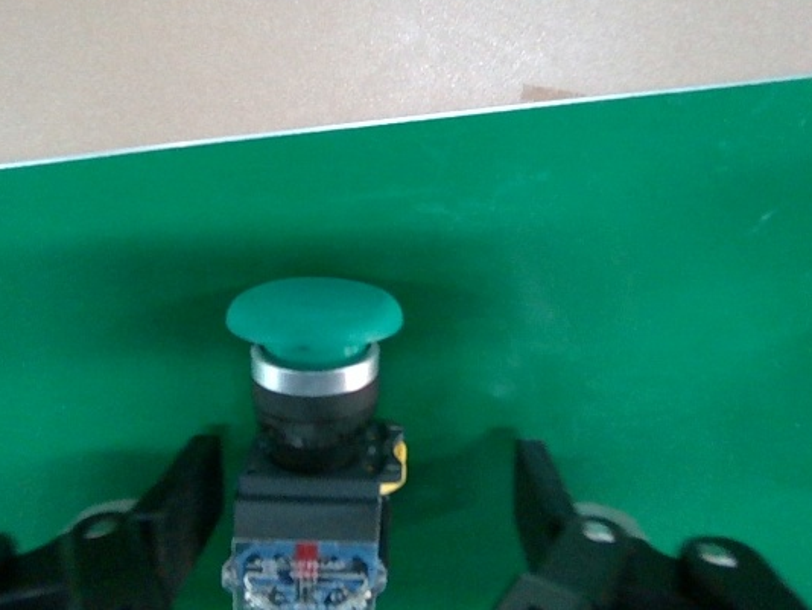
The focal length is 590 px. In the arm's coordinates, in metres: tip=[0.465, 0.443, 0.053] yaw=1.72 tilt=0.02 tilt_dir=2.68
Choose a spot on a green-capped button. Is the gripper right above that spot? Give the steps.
Green-capped button: pixel (310, 321)
Where the gripper would land: (372, 461)
Gap right in the image: about -0.012 m
Gap up in the image: about 0.046 m
Image right, in the arm's axes = (cos(yaw), sin(yaw)) = (cos(1.72), sin(1.72)) = (-0.149, 0.989)
Image up, in the arm's axes = (-sin(yaw), cos(yaw)) = (-0.989, -0.149)
Move = gap right * image right + gap up * image up = -0.012 * (-0.149, 0.989) + 0.046 * (-0.989, -0.149) = (-0.044, -0.019) m
Target = tip + move = (0.465, 0.443) + (-0.044, -0.019) = (0.421, 0.424) m
Distance to move = sqrt((-0.044)^2 + (-0.019)^2) = 0.048 m
Lined up (within 0.02 m)? 0.048 >= 0.02, so no
